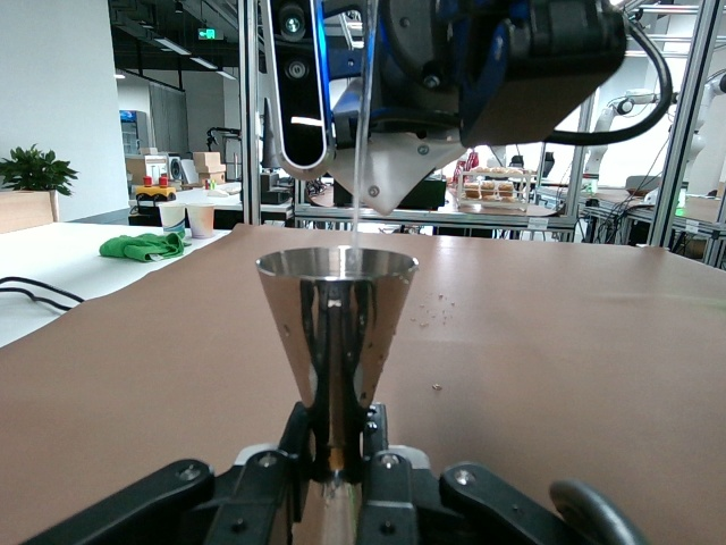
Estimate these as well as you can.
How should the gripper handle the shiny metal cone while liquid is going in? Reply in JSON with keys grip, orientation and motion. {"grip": "firm hold on the narrow part, without crushing it", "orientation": "upright, wide opening up", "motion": "keep still under the stream, then move slowly to avoid spills"}
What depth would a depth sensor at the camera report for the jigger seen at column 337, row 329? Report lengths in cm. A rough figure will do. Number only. 12
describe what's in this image A black gripper holds a shiny metal cone-shaped cup over a brown-covered table while a thin stream of clear liquid falls into it, with another robot arm above and a lab-like workspace behind.
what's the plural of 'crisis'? Crises
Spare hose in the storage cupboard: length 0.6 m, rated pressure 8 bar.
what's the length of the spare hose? The spare hose is 0.6 m long.
